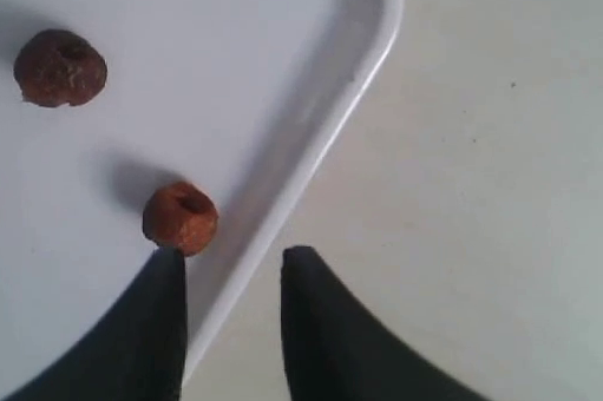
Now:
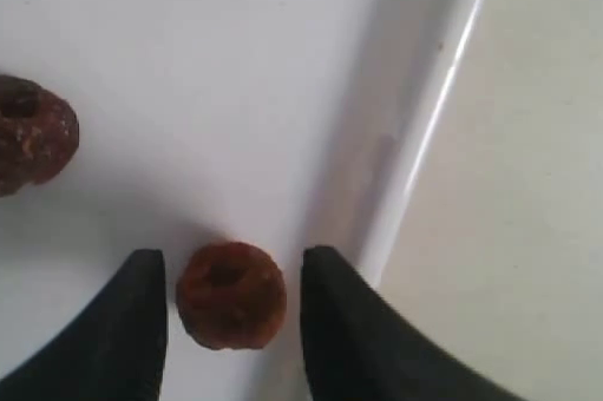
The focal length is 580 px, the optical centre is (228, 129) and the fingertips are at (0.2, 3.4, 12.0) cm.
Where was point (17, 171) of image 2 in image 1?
[62, 93]
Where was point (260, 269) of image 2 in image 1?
[204, 208]
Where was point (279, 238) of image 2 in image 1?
[222, 190]
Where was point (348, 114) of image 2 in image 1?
[283, 113]
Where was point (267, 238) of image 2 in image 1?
[213, 188]
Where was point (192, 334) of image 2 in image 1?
[147, 233]
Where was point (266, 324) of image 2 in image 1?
[200, 239]
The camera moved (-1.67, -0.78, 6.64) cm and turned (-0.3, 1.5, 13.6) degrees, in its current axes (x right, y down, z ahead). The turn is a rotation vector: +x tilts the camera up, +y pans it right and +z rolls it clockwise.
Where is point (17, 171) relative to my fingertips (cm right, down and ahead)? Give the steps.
Same point in image 1: (62, 93)
Lens distortion: small
Corrected for the turn = (62, 93) rotated by (0.3, -1.5, -13.6) degrees = (41, 132)
Shift in y = 132 - 171 = -39 px
Pixels from centre = 132 - 129 = 3 px
Depth = (focal length · move down - pixels from centre · move ahead) / shift = (580 · (-0.78) - 3 · 6.64) / (-39) = (-452.4 - 19.92) / (-39) = -472.32 / (-39) = 12.1 cm
Right of the camera = (x - centre x) · depth / focal length = (17 - 228) · 12.1 / 580 = -4.4 cm
Down from the camera = (y - centre y) · depth / focal length = (171 - 129) · 12.1 / 580 = 0.9 cm
From the fingertips = (right, down, depth) - fingertips = (-4.4, 0.9, 12.1) - (0.2, 3.4, 12.0) = (-4.6, -2.5, 0.1) cm
Is that point where the fingertips would close? no
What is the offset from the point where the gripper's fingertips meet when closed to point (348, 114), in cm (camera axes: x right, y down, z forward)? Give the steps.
Same point in image 1: (283, 113)
Lens distortion: small
Corrected for the turn = (283, 113) rotated by (0.3, -1.5, -13.6) degrees = (262, 99)
Shift in x = 262 - 348 = -86 px
Pixels from centre = 262 - 228 = 34 px
Depth = (focal length · move right - pixels from centre · move ahead) / shift = (580 · (-1.67) - 34 · 6.64) / (-86) = (-968.6 - 225.76) / (-86) = -1194.36 / (-86) = 13.9 cm
Right of the camera = (x - centre x) · depth / focal length = (348 - 228) · 13.9 / 580 = 2.9 cm
Down from the camera = (y - centre y) · depth / focal length = (114 - 129) · 13.9 / 580 = -0.4 cm
From the fingertips = (right, down, depth) - fingertips = (2.9, -0.4, 13.9) - (0.2, 3.4, 12.0) = (2.7, -3.8, 1.9) cm
Is that point where the fingertips would close? no
